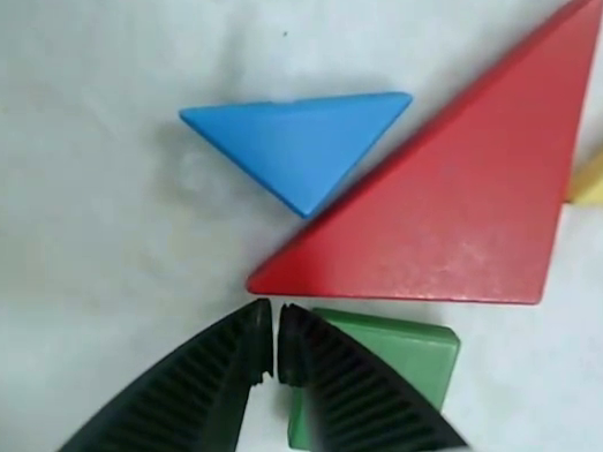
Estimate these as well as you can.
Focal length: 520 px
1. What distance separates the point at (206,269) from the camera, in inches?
4.9 in.
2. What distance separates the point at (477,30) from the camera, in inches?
4.5 in.
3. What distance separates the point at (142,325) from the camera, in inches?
4.9 in.
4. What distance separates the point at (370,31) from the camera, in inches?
4.5 in.
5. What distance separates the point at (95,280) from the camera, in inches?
4.8 in.
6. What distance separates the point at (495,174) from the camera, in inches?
4.6 in.
